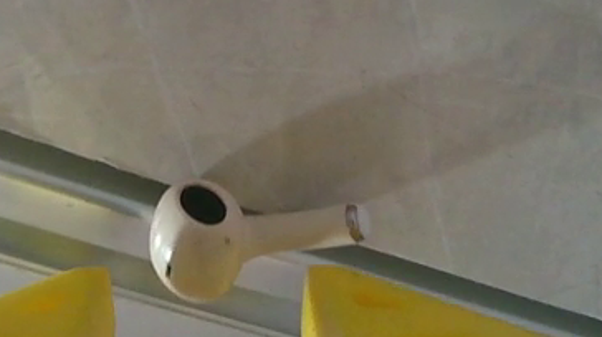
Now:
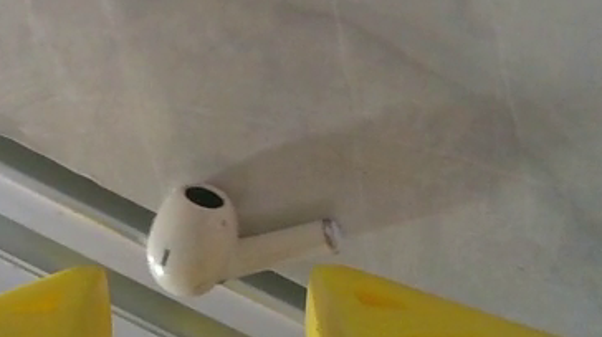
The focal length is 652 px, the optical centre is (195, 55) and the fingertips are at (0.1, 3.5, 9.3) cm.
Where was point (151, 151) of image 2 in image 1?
[177, 121]
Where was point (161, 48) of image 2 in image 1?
out of view
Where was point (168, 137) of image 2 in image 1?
[197, 103]
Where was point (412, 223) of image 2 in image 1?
[480, 161]
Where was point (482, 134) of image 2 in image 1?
[566, 55]
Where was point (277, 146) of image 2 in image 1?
[328, 96]
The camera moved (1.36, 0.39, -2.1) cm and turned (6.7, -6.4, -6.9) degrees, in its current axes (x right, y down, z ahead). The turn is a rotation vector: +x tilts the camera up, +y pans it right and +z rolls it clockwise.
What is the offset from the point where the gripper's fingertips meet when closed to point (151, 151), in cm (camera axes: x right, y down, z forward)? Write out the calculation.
In image 1: (177, 121)
Lens distortion: small
Corrected for the turn = (177, 121) rotated by (-6.7, 6.4, 6.9) degrees = (238, 201)
Disparity in x = 238 - 151 = 87 px
Pixels from centre = 238 - 195 = 43 px
Depth = (focal length * move right - pixels from centre * move ahead) / disparity = (652 * 1.36 - 43 * (-2.1)) / 87 = (886.72 - (-90.3)) / 87 = 977.02 / 87 = 11.2 cm
Right of the camera = (x - centre x) * depth / focal length = (151 - 195) * 11.2 / 652 = -0.8 cm
Down from the camera = (y - centre y) * depth / focal length = (151 - 55) * 11.2 / 652 = 1.6 cm
Offset = (right, down, depth) - fingertips = (-0.8, 1.6, 11.2) - (0.1, 3.5, 9.3) = (-0.9, -1.9, 1.9) cm
If I closed now, would that point be between the fingertips? no
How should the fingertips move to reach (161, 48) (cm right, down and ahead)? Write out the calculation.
In image 1: out of view, so can't triangulate
Depth by eye: about 10.5 cm
Right of the camera = (x - centre x) * depth / focal length = (161 - 195) * 10.5 / 652 = -0.5 cm
Down from the camera = (y - centre y) * depth / focal length = (48 - 55) * 10.5 / 652 = -0.1 cm
Offset = (right, down, depth) - fingertips = (-0.5, -0.1, 10.5) - (0.1, 3.5, 9.3) = (-0.6, -3.6, 1.2) cm
If I closed now, would that point be between the fingertips? no
